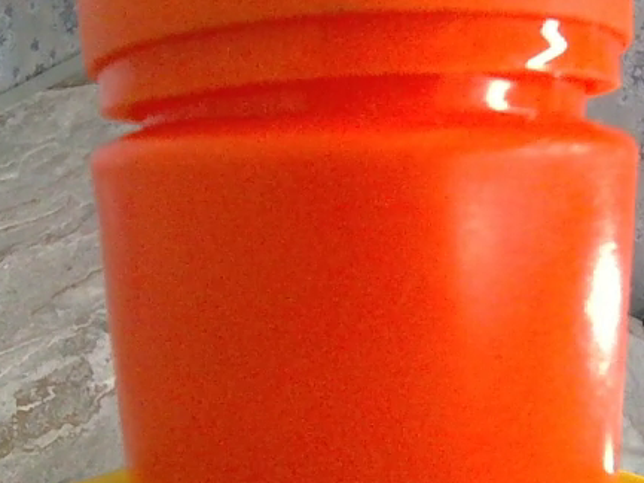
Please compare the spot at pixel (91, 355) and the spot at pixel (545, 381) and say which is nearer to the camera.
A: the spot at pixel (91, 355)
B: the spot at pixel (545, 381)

B

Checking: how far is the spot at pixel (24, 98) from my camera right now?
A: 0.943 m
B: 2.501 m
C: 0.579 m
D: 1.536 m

C

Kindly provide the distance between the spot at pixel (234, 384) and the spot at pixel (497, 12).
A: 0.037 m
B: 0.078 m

A

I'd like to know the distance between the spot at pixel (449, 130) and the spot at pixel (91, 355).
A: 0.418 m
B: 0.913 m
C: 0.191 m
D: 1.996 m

A

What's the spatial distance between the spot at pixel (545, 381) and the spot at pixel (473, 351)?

0.008 m.

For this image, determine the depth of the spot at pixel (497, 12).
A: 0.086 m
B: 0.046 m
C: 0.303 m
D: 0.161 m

B

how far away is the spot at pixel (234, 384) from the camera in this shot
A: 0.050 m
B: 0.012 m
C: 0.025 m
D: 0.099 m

A

